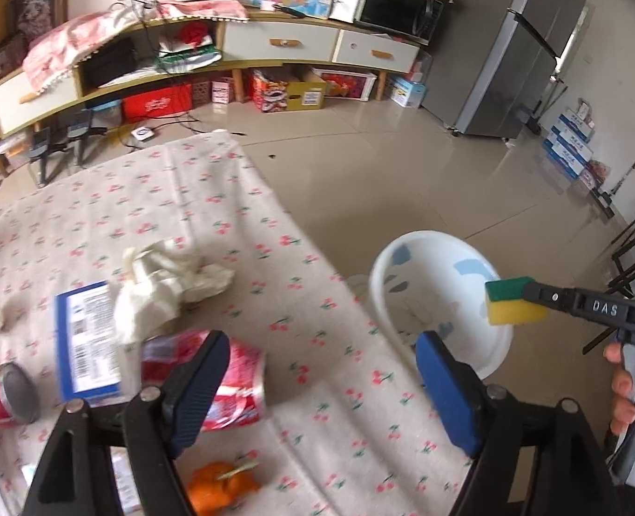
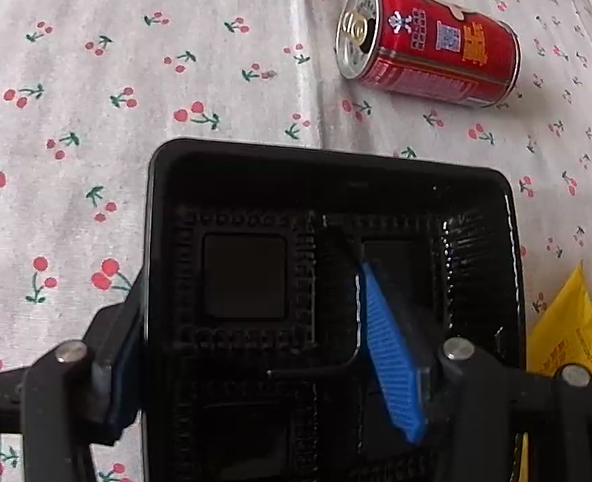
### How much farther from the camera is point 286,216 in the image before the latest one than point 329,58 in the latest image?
9.9 centimetres

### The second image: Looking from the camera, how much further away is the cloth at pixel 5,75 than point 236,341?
~3.7 centimetres

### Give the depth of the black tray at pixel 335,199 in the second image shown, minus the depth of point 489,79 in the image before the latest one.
-89.1 centimetres

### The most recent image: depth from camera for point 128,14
~17.1 centimetres

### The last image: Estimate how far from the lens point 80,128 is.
~15.3 centimetres

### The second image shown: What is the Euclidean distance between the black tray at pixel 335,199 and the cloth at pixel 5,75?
~15.5 centimetres

